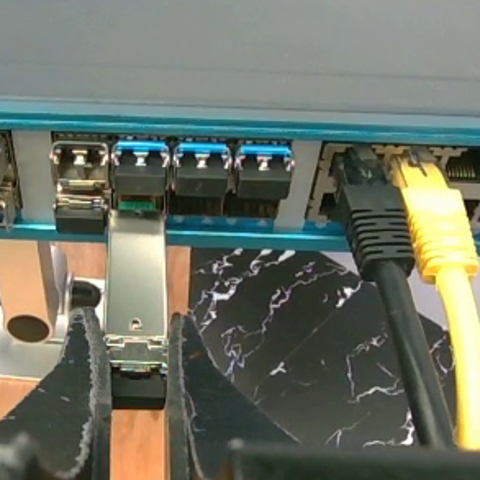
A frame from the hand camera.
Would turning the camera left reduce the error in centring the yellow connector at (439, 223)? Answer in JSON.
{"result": "no"}
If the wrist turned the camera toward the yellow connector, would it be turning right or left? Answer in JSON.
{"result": "right"}
